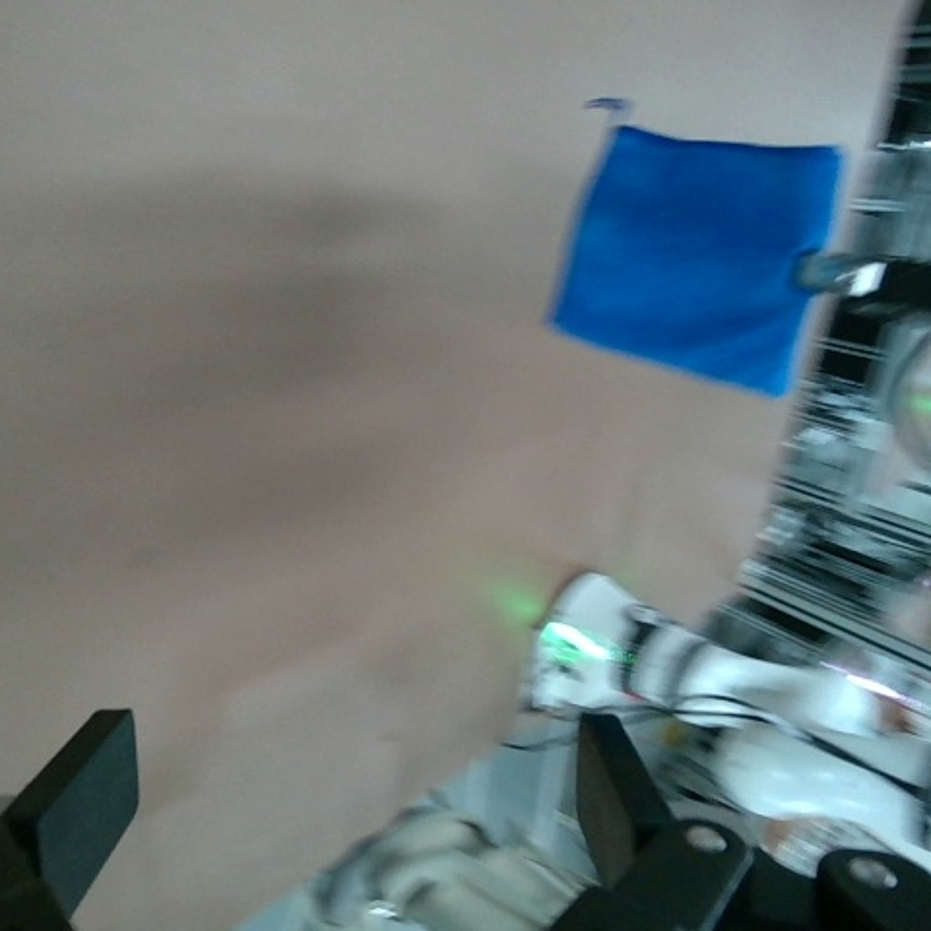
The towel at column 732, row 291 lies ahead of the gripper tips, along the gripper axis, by 30.2 cm.
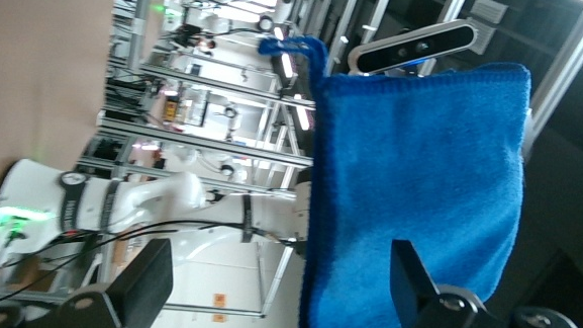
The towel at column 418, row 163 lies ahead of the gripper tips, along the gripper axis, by 0.7 cm.
